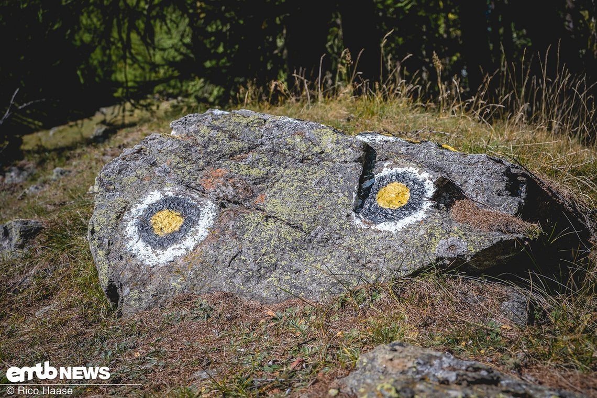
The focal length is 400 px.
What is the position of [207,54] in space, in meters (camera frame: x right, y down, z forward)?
(-1.45, -2.29, 6.36)

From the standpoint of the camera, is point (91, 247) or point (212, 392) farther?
point (91, 247)

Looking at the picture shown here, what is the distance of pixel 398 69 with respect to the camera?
4.97m

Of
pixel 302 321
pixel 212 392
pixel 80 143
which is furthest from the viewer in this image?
pixel 80 143

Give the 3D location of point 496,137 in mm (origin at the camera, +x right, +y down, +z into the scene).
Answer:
(2053, -637, 4156)

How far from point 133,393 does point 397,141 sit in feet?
8.26

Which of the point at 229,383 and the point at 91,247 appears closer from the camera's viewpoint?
the point at 229,383

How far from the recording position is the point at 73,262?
139 inches

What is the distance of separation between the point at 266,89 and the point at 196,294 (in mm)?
4407

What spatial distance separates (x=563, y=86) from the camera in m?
5.36

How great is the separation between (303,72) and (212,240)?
4.15 meters

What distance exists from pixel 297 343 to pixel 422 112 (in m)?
3.71

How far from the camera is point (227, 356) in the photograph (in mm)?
2270

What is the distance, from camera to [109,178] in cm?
341

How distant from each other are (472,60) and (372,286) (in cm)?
474

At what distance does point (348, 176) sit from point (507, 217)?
3.55 ft

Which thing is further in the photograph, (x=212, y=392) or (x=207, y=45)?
(x=207, y=45)

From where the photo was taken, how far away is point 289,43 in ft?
20.3

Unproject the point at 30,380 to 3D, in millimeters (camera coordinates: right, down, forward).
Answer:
(-1552, 1049, 2320)

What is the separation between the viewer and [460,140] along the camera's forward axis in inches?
161

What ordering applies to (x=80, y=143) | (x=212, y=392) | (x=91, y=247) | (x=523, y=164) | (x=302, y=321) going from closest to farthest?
(x=212, y=392) → (x=302, y=321) → (x=91, y=247) → (x=523, y=164) → (x=80, y=143)

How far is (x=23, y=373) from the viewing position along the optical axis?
238 cm

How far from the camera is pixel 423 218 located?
265 cm
